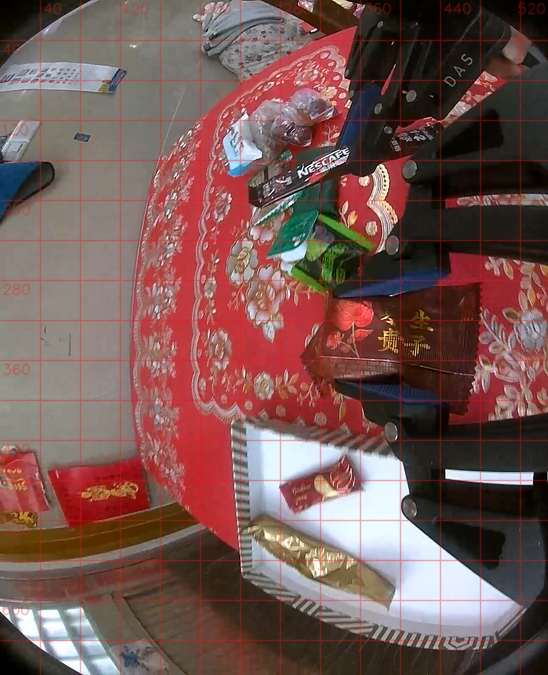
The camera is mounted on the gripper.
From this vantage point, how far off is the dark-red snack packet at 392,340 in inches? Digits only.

3.7

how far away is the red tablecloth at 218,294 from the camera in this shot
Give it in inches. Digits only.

12.4

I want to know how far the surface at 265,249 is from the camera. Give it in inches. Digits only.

10.4

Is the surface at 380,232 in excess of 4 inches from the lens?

yes

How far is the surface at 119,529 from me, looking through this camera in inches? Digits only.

16.7

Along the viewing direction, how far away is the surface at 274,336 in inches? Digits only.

9.9

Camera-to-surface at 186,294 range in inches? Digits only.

14.4

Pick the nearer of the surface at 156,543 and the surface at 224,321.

surface at 224,321

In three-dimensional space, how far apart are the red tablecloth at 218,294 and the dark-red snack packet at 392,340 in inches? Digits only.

10.0

